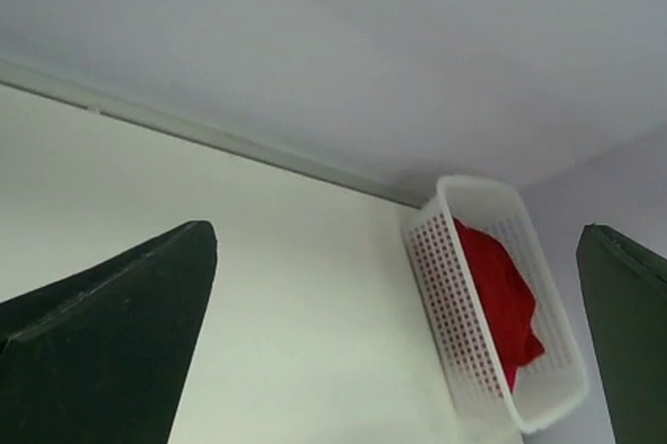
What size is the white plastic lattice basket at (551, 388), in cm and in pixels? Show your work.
Physical size ≈ 34.1 cm
Opposite edges: (443, 177), (536, 430)
Size in pixels = √((536 − 443)² + (430 − 177)²) = 270 px
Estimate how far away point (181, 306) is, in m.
0.129
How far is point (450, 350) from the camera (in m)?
0.817
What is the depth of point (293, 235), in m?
0.720
